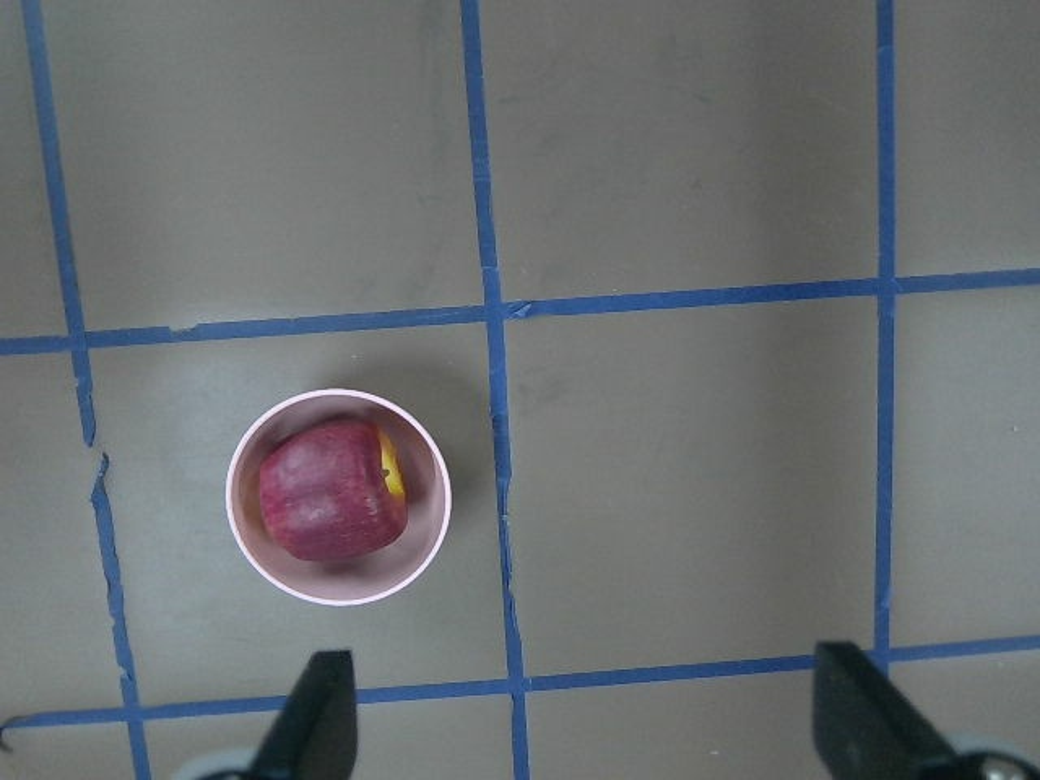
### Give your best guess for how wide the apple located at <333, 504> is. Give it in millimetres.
Roughly 74 mm.

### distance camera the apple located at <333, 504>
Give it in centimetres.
The apple located at <333, 504> sits about 39.3 cm away.

